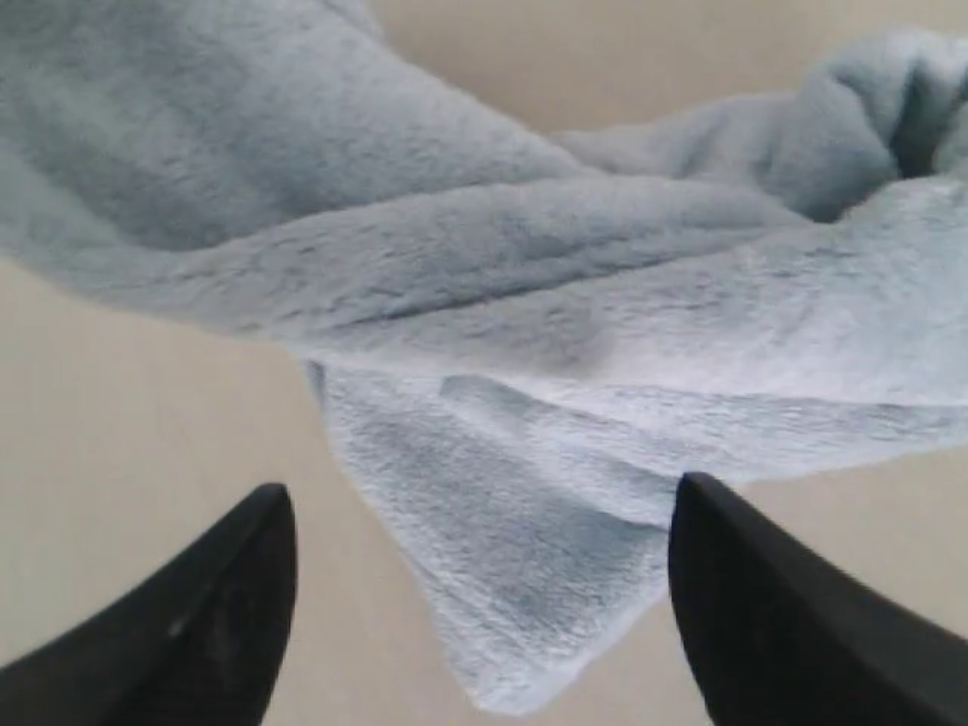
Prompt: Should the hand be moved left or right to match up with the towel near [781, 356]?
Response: right

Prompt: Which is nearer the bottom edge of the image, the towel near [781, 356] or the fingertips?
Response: the fingertips

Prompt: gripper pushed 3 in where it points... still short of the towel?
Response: no

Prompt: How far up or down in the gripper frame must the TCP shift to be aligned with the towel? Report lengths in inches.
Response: 0.2 in up

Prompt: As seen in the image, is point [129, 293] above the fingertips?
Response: yes

